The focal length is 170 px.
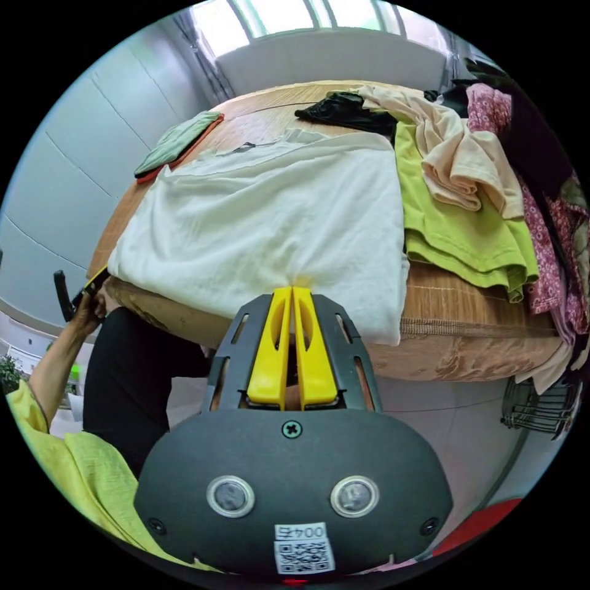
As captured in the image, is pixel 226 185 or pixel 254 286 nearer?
pixel 254 286

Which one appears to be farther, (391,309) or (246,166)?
(246,166)

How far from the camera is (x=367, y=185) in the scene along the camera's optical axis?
0.163 metres

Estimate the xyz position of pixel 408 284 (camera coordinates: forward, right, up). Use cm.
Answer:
(14.0, 10.6, 1.5)

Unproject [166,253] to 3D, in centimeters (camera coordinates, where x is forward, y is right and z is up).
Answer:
(21.4, -19.9, 7.2)

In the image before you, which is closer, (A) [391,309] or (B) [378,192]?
(A) [391,309]

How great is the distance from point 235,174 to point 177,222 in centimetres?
12.6

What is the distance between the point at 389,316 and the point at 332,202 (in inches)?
5.19

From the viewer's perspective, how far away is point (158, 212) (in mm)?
252

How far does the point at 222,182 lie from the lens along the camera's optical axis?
9.19 inches

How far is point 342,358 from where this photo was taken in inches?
2.84

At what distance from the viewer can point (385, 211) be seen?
0.487ft

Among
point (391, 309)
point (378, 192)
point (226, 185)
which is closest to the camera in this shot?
point (391, 309)

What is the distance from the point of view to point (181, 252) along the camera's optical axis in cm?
20.6

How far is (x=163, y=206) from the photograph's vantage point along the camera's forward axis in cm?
25.8

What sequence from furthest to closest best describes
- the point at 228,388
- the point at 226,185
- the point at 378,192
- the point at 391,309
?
the point at 226,185, the point at 378,192, the point at 391,309, the point at 228,388

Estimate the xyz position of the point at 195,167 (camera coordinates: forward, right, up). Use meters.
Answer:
(0.284, -0.230, 0.305)

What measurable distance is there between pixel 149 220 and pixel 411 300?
1.476 ft

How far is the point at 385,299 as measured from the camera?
0.121 metres

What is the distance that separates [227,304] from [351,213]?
6.17 inches

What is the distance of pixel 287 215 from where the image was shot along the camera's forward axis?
17.9cm

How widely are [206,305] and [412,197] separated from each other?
0.876 ft

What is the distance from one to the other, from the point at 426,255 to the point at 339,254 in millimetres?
87
